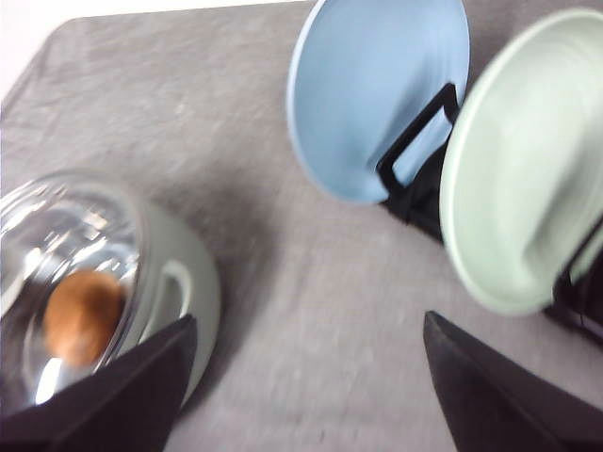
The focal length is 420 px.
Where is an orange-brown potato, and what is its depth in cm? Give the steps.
Location: (82, 314)
Edge pixels: (64, 360), (98, 271)
Size in pixels = sqrt((98 - 64)^2 + (360 - 271)^2) = 95 px
Actual size: about 8.5 cm
Distance from the camera = focal length * actual size / size in pixels = 420 * 8.5 / 95 = 37.6 cm
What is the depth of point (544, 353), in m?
0.340
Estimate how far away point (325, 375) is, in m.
0.385
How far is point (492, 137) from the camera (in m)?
0.284
